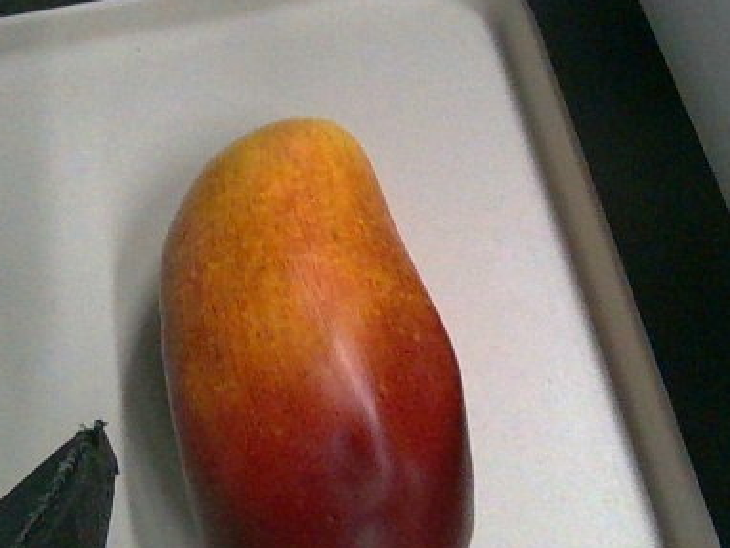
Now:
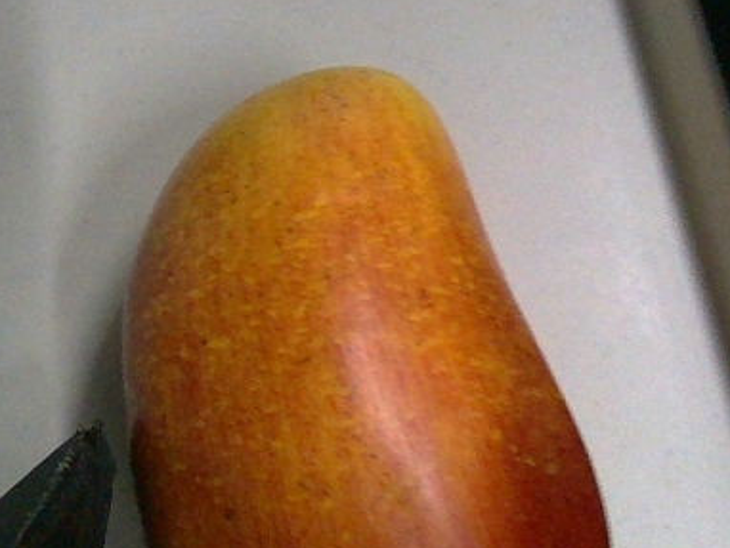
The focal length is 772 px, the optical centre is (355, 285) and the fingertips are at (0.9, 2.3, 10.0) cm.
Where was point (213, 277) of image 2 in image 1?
[210, 231]
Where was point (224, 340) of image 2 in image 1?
[216, 263]
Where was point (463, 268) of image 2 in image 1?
[363, 225]
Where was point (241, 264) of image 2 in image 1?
[227, 222]
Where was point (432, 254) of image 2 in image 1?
[343, 216]
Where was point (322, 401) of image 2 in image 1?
[271, 290]
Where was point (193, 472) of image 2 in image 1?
[198, 337]
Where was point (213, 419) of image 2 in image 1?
[209, 306]
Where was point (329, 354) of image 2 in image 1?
[276, 265]
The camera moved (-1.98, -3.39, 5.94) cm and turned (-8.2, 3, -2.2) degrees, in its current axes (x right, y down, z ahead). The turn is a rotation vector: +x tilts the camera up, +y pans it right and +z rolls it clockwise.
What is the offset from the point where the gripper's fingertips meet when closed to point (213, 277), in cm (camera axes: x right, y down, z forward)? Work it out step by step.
Same point in image 1: (210, 231)
Lens distortion: small
Corrected for the turn = (210, 231) rotated by (8.2, -3, 2.2) degrees = (169, 110)
Parallax in y = 110 − 277 = -167 px
Pixels from centre = 110 − 285 = -175 px
Depth = (focal length × move down − pixels from centre × move ahead) / parallax = (772 × (-3.39) − (-175) × 5.94) / (-167) = (-2617.08 − (-1039.5)) / (-167) = -1577.58 / (-167) = 9.4 cm
Right of the camera = (x − centre x) × depth / focal length = (213 − 355) × 9.4 / 772 = -1.7 cm
Down from the camera = (y − centre y) × depth / focal length = (277 − 285) × 9.4 / 772 = -0.1 cm
Offset = (right, down, depth) − fingertips = (-1.7, -0.1, 9.4) − (0.9, 2.3, 10.0) = (-2.6, -2.4, -0.6) cm
Between the fingers? no
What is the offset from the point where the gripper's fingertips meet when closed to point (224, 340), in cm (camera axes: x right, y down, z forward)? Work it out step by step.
Same point in image 1: (216, 263)
Lens distortion: small
Corrected for the turn = (216, 263) rotated by (8.2, -3, 2.2) degrees = (174, 144)
Parallax in y = 144 − 340 = -196 px
Pixels from centre = 144 − 285 = -141 px
Depth = (focal length × move down − pixels from centre × move ahead) / parallax = (772 × (-3.39) − (-141) × 5.94) / (-196) = (-2617.08 − (-837.54)) / (-196) = -1779.54 / (-196) = 9.1 cm
Right of the camera = (x − centre x) × depth / focal length = (224 − 355) × 9.1 / 772 = -1.5 cm
Down from the camera = (y − centre y) × depth / focal length = (340 − 285) × 9.1 / 772 = 0.6 cm
Offset = (right, down, depth) − fingertips = (-1.5, 0.6, 9.1) − (0.9, 2.3, 10.0) = (-2.4, -1.7, -0.9) cm
Between the fingers? no
